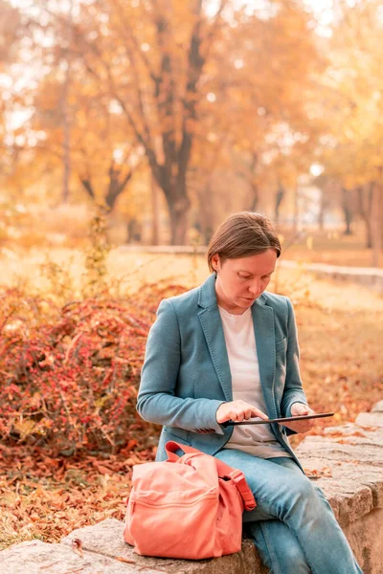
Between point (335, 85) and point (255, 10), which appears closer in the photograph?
point (335, 85)

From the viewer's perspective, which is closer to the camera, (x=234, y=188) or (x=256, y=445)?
(x=256, y=445)

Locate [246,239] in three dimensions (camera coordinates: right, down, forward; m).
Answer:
(0.19, -0.17, 2.80)

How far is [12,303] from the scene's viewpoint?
519 centimetres

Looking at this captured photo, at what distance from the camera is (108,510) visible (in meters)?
3.51

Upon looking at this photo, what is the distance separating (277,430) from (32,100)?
2456 centimetres

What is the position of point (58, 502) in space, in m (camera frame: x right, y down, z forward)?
(-0.61, 0.99, 3.65)

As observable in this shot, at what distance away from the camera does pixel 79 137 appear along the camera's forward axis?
95.7 feet

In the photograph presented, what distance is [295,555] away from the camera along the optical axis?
2.60 metres

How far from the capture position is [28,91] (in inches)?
1007

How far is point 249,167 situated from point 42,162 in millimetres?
11033

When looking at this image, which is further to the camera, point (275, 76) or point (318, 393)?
point (275, 76)

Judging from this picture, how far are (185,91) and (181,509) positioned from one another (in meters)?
22.4

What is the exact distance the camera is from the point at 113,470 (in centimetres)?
428

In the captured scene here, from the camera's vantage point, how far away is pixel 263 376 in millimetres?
2926

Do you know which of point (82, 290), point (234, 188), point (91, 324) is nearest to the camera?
point (91, 324)

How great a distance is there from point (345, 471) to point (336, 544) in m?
1.18

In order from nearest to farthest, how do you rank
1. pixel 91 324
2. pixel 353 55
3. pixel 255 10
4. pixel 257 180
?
pixel 91 324 → pixel 353 55 → pixel 255 10 → pixel 257 180

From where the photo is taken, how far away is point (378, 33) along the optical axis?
16172 mm

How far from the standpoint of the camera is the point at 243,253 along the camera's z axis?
9.16 feet

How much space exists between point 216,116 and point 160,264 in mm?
13839

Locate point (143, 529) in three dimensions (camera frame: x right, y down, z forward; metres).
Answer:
(-0.15, 0.76, 2.50)

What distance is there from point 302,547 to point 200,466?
43 centimetres
